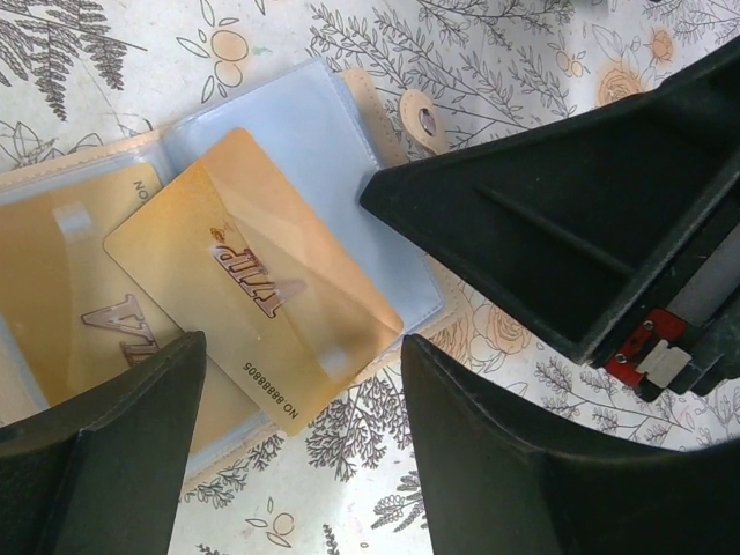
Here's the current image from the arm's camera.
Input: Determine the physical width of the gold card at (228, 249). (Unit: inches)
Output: 2.0 in, roughly.
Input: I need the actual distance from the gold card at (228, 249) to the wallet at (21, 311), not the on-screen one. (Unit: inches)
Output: I get 2.3 in.
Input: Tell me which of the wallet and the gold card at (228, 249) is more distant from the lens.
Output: The gold card is more distant.
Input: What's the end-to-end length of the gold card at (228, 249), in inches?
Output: 3.3 in.
